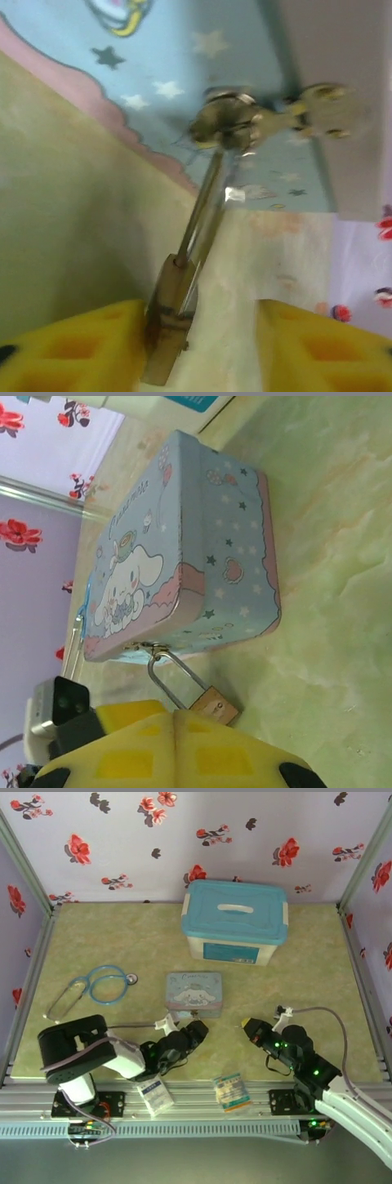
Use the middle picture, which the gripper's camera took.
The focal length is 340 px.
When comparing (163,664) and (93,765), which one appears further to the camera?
(163,664)

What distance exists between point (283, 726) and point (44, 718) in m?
0.17

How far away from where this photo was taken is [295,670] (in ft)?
0.65

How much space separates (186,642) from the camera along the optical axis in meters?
0.23

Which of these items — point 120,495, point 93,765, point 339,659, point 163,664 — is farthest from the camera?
point 120,495

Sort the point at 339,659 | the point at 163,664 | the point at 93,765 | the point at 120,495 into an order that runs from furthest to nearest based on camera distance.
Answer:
the point at 120,495 → the point at 163,664 → the point at 339,659 → the point at 93,765

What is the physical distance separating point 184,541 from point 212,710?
117 mm

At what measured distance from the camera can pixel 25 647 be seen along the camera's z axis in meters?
0.75

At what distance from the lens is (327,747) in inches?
6.76

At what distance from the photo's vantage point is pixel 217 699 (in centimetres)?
23.1

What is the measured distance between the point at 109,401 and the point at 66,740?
0.944ft

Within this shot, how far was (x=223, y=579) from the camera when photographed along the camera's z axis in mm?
194

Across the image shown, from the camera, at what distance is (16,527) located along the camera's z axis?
2.716ft

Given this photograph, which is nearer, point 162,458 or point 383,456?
point 383,456

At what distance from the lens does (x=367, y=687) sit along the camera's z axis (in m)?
0.16

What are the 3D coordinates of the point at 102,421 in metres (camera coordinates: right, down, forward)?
(-0.192, -0.350, 0.682)

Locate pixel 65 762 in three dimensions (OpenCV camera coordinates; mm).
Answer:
(-26, 34, 64)

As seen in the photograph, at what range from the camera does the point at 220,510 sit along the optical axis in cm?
21.1

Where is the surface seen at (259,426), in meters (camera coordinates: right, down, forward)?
(0.050, -0.131, 0.274)

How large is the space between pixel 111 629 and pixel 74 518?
0.76 meters

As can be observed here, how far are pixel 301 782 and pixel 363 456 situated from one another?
181 mm

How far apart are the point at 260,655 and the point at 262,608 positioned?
0.118 ft

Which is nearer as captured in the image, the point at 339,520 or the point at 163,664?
the point at 339,520
